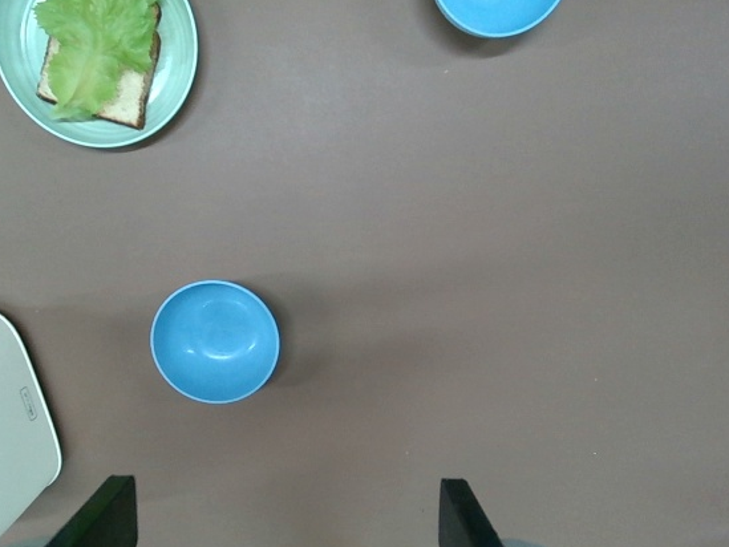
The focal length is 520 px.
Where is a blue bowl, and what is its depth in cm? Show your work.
Pixel: (214, 332)
Opposite edges: (170, 297), (260, 387)
Size in pixels = sqrt((260 - 170)**2 + (387 - 297)**2) = 127 px
True size ~ 13.6 cm
Depth = focal length * true size / size in pixels = 520 * 13.6 / 127 = 55.7 cm
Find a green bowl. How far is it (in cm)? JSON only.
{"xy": [19, 40], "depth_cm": 51.8}
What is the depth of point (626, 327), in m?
0.60
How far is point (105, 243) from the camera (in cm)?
57.2
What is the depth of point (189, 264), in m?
0.58
